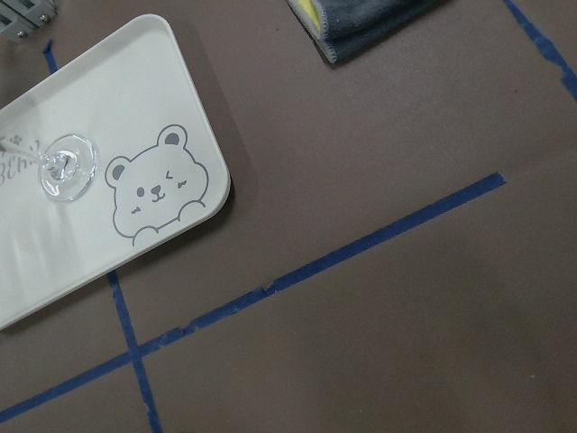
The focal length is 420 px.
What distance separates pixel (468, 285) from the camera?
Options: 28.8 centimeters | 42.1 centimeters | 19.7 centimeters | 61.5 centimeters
28.8 centimeters
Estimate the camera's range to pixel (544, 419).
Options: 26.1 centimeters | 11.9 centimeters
26.1 centimeters
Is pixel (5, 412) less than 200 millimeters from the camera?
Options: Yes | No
No
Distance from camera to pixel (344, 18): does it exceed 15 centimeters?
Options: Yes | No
Yes
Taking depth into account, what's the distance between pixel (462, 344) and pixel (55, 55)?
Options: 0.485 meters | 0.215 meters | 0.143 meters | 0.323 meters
0.485 meters
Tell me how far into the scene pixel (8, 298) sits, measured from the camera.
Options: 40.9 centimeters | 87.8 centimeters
40.9 centimeters
